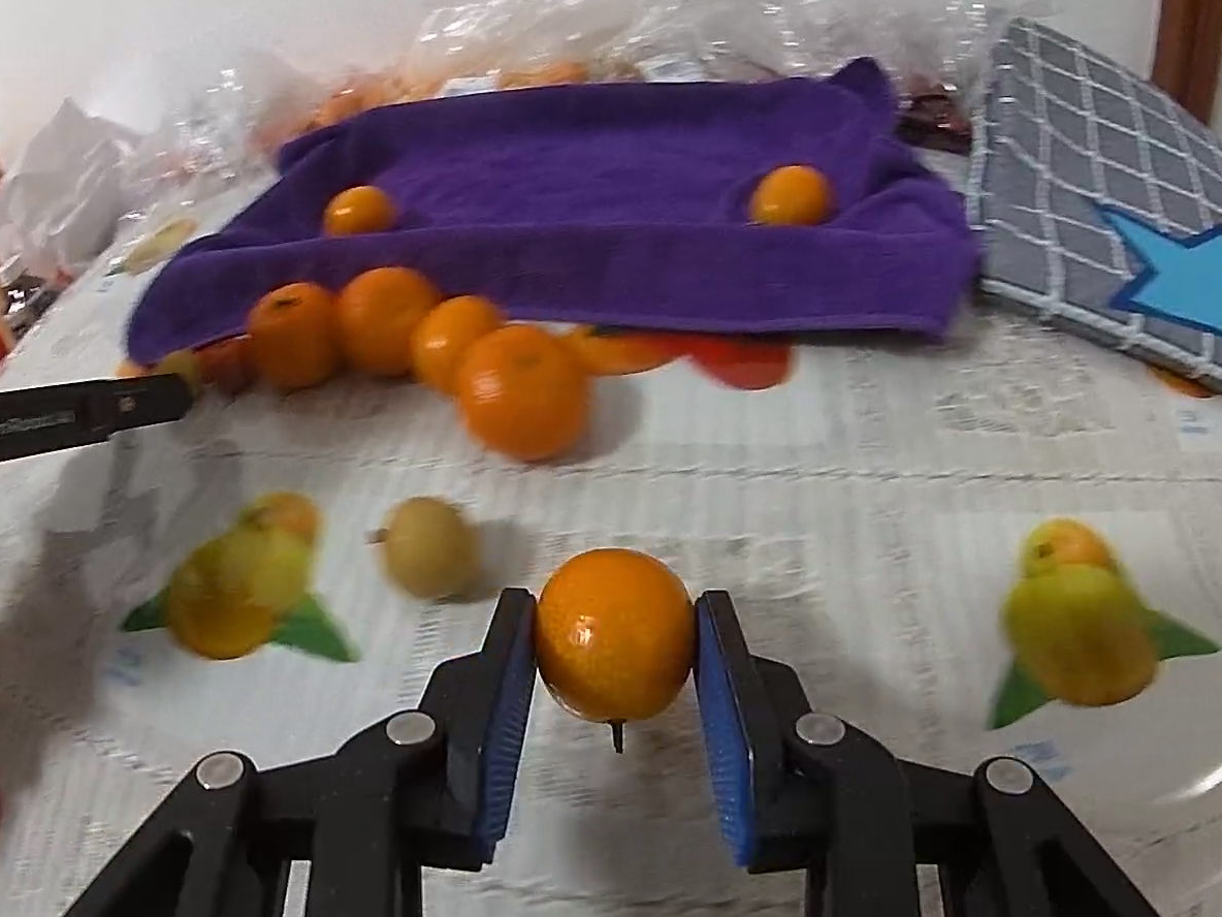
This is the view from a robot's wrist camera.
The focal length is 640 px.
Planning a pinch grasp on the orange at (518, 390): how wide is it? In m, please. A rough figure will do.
Something like 0.04 metres.

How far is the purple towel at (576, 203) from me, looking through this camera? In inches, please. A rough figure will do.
I'd say 12 inches.

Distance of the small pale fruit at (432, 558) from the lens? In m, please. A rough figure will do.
Roughly 0.15 metres from the viewpoint.

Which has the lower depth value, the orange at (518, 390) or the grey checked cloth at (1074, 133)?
That's the orange.

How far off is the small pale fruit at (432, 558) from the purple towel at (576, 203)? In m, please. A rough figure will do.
About 0.22 metres apart.

